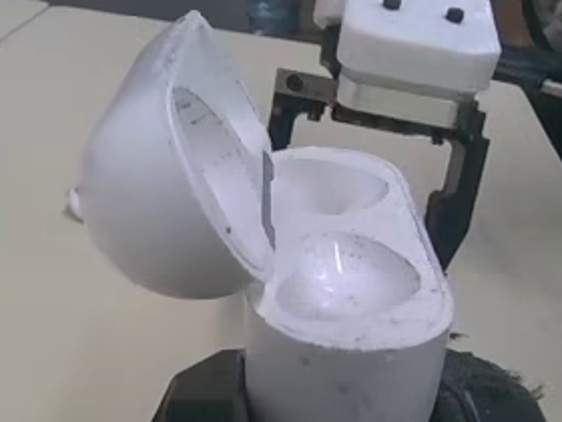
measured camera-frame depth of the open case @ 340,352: 0.070 m
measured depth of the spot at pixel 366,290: 0.078 m
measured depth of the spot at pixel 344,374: 0.071 m
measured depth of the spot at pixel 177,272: 0.079 m
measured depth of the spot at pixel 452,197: 0.307 m
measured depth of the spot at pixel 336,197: 0.098 m
